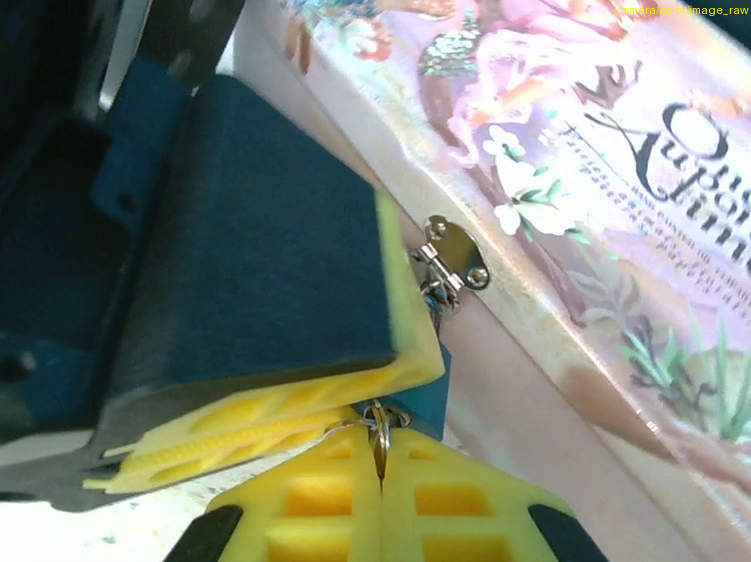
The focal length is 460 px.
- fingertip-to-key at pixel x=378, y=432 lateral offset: Left by 0.1 centimeters.
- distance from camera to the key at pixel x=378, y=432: 8.8 centimeters.
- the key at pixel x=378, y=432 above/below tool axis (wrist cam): Up by 0.8 centimeters.
